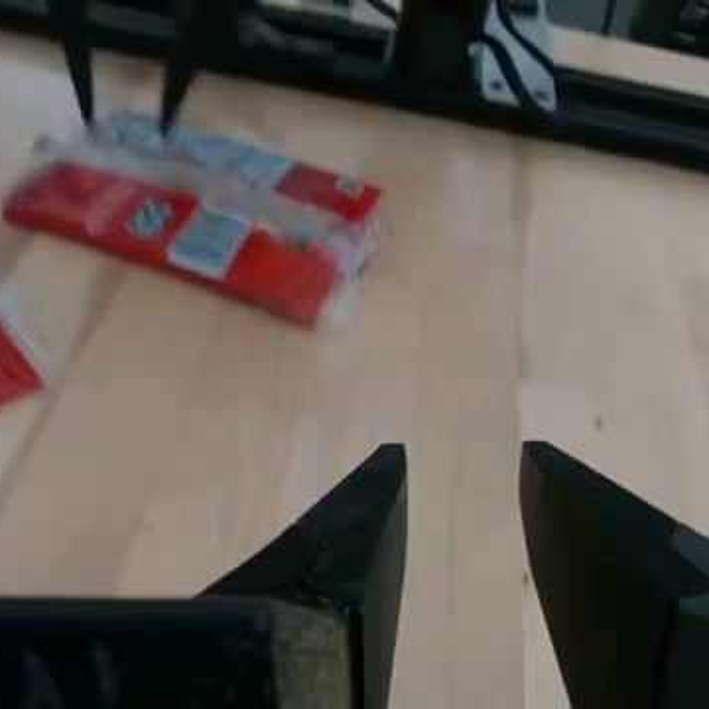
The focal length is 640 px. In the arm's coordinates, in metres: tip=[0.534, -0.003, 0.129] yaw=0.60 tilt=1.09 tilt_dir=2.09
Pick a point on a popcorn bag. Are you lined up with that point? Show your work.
Popcorn bag: at (192, 203)
Spot straight below the gripper: (375, 675)
Error right in the picture ≈ -0.097 m
Error up in the picture ≈ 0.200 m
Picture right, in the arm's axes = (cos(yaw), sin(yaw)) = (cos(0.60), sin(0.60)) = (0.825, 0.565)
Picture up, in the arm's axes = (-sin(yaw), cos(yaw)) = (-0.565, 0.825)
Move = error right * picture right + error up * picture up = -0.097 * (0.825, 0.565) + 0.200 * (-0.565, 0.825) = (-0.193, 0.110) m
Target = tip + move = (0.534, -0.003) + (-0.193, 0.110) = (0.341, 0.107) m
Distance to move = sqrt((-0.193)^2 + 0.110^2) = 0.222 m
Lined up (within 0.02 m)? 0.222 >= 0.02, so no
